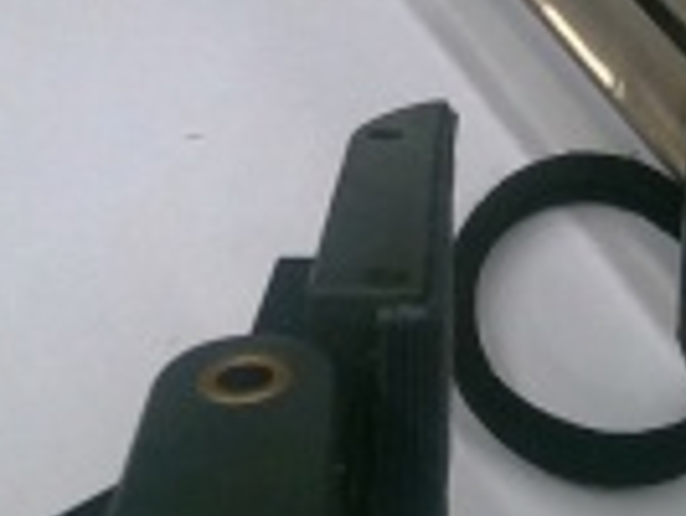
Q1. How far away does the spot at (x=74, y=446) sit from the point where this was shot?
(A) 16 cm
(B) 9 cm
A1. (A) 16 cm

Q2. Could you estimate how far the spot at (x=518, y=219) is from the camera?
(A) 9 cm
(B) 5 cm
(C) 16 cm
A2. (C) 16 cm

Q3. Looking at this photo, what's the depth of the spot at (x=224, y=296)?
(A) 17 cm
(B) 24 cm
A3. (A) 17 cm

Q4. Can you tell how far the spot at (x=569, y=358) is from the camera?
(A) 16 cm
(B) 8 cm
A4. (A) 16 cm

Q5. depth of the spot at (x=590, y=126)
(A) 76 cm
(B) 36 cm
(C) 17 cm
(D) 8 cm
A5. (C) 17 cm

